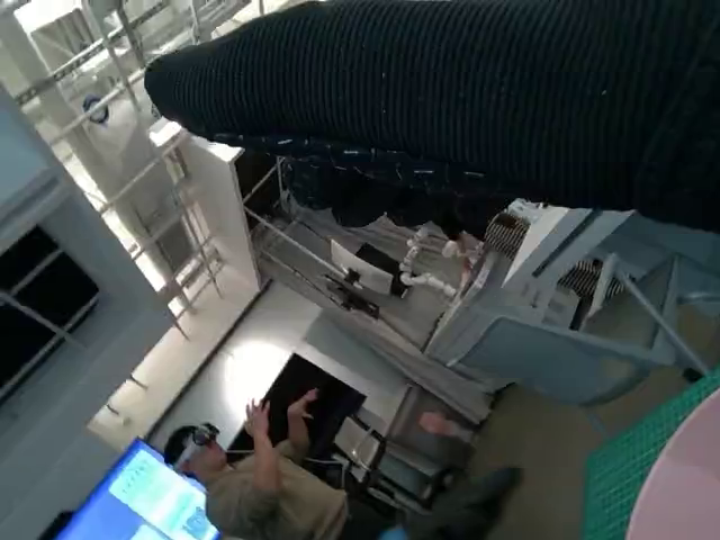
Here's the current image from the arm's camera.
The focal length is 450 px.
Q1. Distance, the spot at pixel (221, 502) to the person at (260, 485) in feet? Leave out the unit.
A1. 0.6

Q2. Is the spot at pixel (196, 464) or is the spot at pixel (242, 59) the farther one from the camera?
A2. spot at pixel (196, 464)

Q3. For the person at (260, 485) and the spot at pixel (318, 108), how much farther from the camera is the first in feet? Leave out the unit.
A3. 4.6

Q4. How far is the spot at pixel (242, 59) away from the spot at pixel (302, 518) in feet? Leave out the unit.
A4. 5.6

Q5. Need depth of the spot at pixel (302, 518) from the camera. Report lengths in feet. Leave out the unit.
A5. 5.0

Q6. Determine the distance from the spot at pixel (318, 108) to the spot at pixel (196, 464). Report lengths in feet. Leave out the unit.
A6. 6.0

